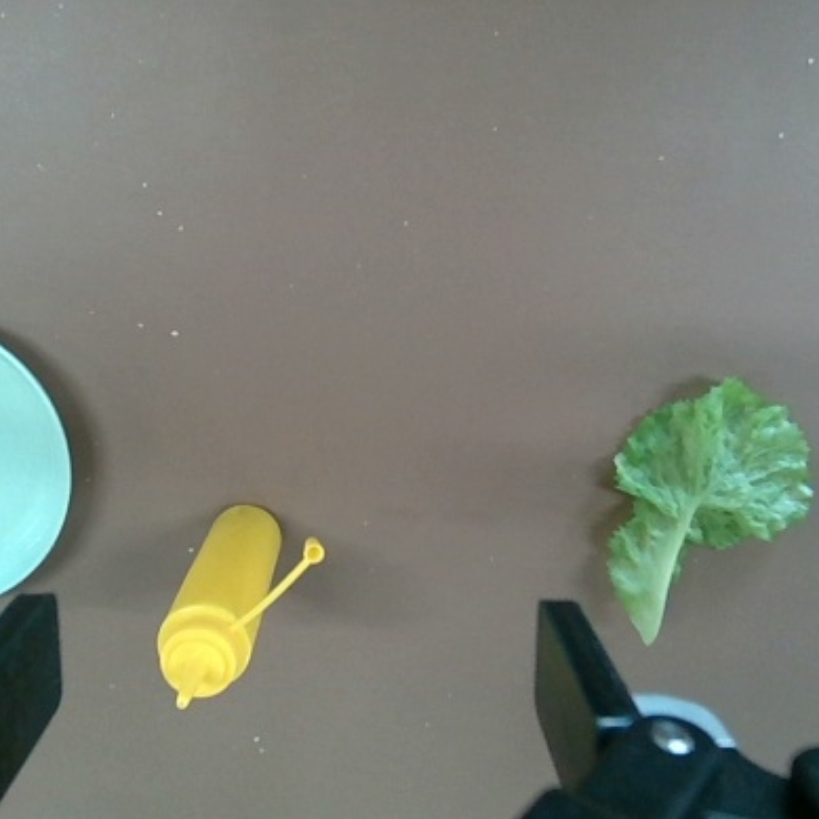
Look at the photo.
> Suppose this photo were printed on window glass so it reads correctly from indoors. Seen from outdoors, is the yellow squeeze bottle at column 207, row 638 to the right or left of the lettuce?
Right.
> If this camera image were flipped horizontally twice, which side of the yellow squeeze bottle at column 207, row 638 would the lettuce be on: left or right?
Right.
